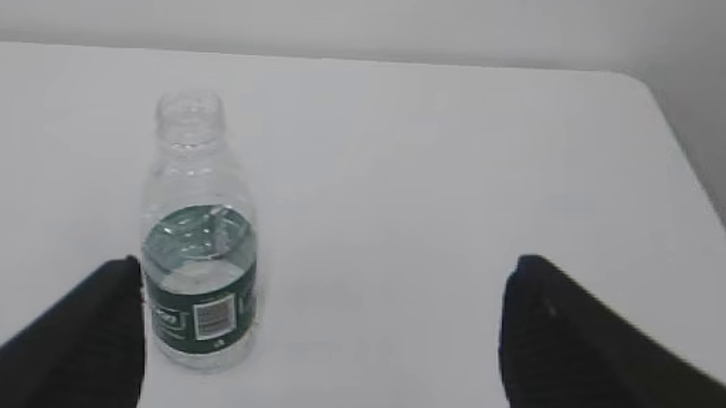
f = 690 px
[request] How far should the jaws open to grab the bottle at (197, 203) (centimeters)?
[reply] Approx. 5.3 cm.
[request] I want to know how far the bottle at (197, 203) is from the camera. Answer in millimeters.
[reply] Approx. 319 mm.
